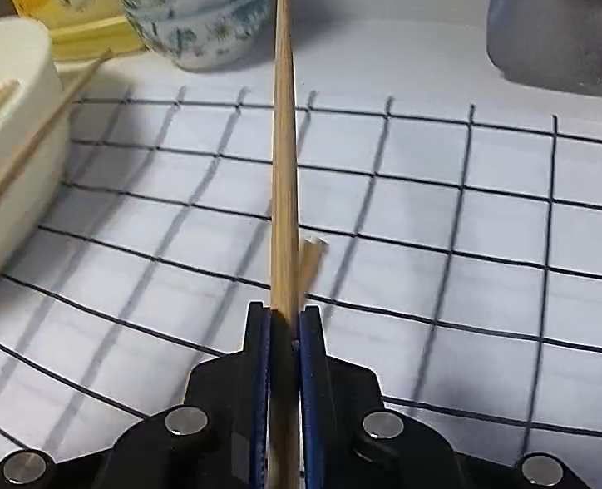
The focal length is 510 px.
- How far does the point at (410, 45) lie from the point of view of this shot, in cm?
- approx. 36.0 cm
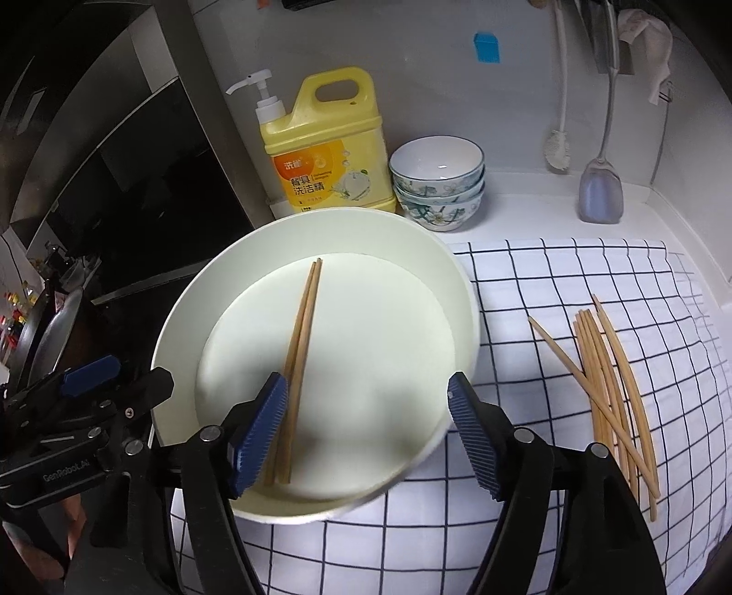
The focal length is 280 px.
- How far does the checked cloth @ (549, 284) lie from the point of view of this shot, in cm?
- approx. 26.7 cm
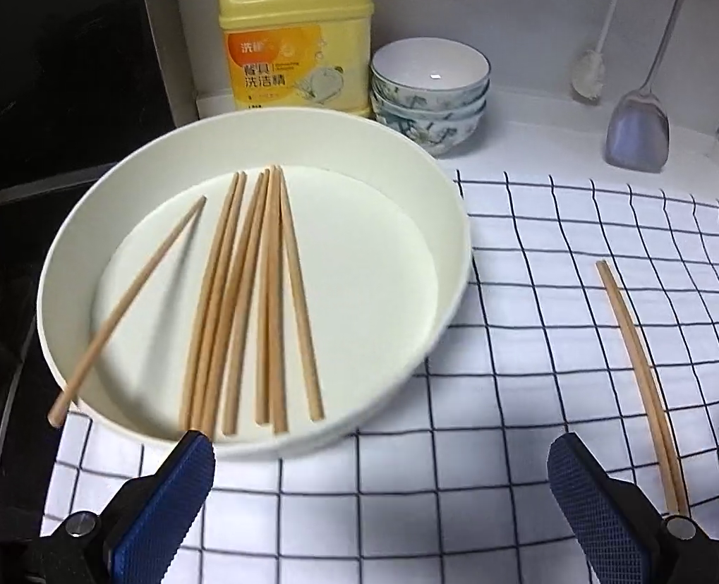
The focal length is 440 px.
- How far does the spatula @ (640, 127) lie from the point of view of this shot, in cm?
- approx. 39.3 cm
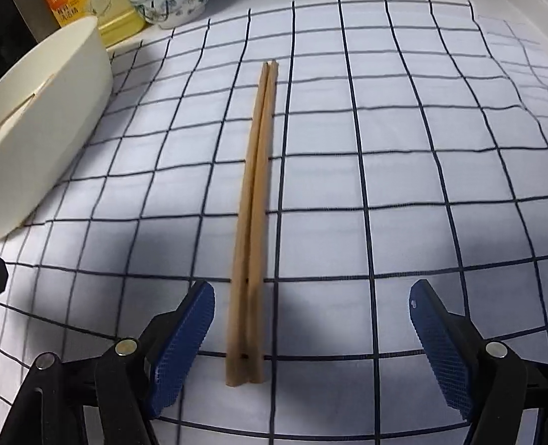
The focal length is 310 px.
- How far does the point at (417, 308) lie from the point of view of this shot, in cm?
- approx. 10.2 cm
